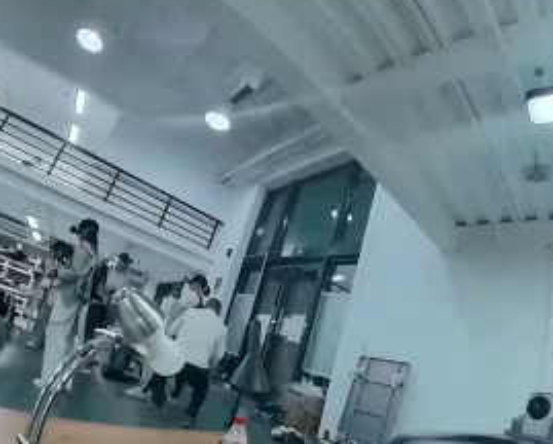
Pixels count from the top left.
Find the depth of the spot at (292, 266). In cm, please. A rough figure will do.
Approximately 524 cm.

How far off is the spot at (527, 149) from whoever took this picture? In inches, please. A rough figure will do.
It's 71 in away.

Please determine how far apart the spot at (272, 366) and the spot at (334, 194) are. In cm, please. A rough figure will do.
Somewhere around 306 cm.

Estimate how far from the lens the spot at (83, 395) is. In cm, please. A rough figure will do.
Close to 253 cm.

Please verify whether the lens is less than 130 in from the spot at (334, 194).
No.

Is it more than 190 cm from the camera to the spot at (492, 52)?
No.

